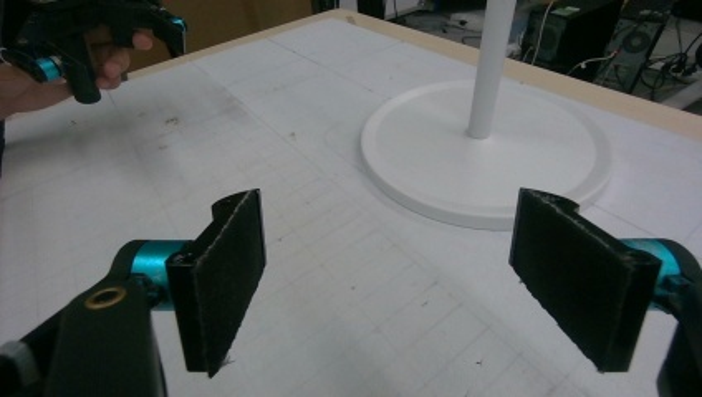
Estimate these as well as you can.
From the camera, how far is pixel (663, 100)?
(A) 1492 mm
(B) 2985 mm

(A)

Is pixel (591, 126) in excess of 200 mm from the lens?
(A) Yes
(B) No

(A)

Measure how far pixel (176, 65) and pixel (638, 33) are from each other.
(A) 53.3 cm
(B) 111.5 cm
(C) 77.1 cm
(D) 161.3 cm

(D)

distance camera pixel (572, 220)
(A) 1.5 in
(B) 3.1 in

(B)

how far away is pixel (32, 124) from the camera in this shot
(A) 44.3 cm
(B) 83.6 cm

(A)

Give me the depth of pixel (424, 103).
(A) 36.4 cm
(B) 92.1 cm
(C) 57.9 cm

(A)

